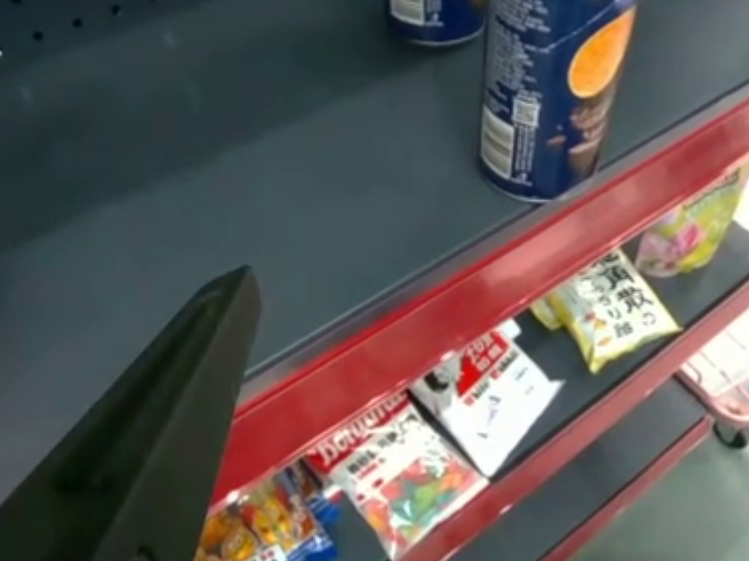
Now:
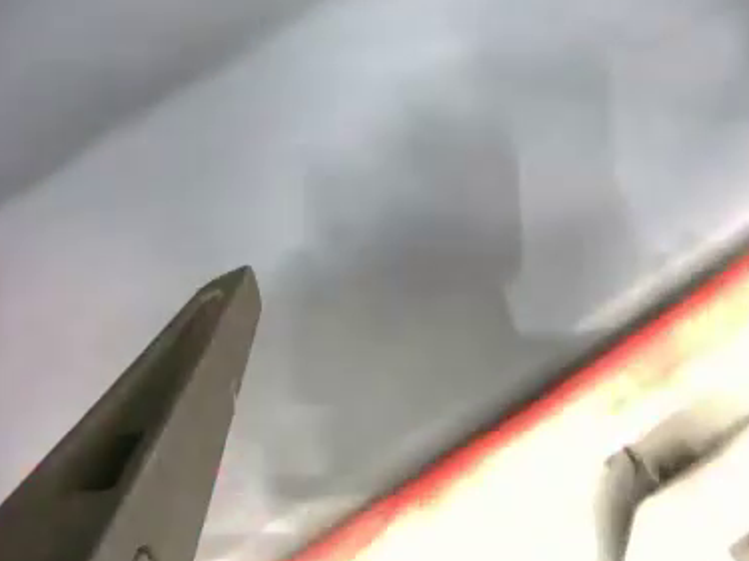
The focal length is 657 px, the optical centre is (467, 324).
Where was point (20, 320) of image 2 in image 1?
[22, 298]
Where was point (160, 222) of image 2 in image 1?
[129, 242]
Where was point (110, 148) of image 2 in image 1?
[101, 206]
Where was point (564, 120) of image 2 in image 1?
[388, 184]
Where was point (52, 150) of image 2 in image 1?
[61, 208]
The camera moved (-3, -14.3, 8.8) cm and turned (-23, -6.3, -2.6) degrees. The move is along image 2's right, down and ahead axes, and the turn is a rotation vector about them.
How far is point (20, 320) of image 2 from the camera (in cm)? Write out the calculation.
Match in image 1: (22, 298)
Lens distortion: small
Without the rotation = (22, 298) rotated by (23, 6.3, 2.6) degrees = (89, 5)
Parallax in y = 5 − 320 = -315 px
Pixels from centre = 5 − 324 = -319 px
Depth = (focal length × move down − pixels from centre × move ahead) / parallax = (657 × (-14.3) − (-319) × 8.8) / (-315) = (-9395.1 − (-2807.2)) / (-315) = -6587.9 / (-315) = 20.9 cm
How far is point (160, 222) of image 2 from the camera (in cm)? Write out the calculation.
Match in image 1: (129, 242)
Lens distortion: small
Without the rotation = (129, 242) rotated by (23, 6.3, 2.6) degrees = (186, -60)
Parallax in y = -60 − 222 = -282 px
Pixels from centre = -60 − 324 = -384 px
Depth = (focal length × move down − pixels from centre × move ahead) / parallax = (657 × (-14.3) − (-384) × 8.8) / (-282) = (-9395.1 − (-3379.2)) / (-282) = -6015.9 / (-282) = 21.3 cm
